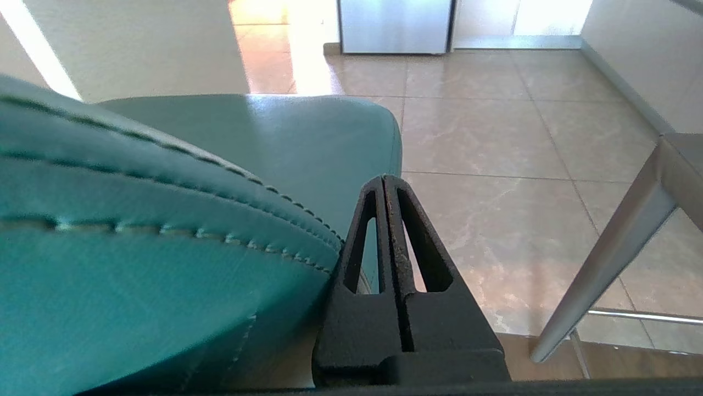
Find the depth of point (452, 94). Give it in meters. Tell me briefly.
1.83 m, roughly.
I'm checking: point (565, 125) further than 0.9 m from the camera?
Yes
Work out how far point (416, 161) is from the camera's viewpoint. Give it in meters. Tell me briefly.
Depth: 1.41 m.
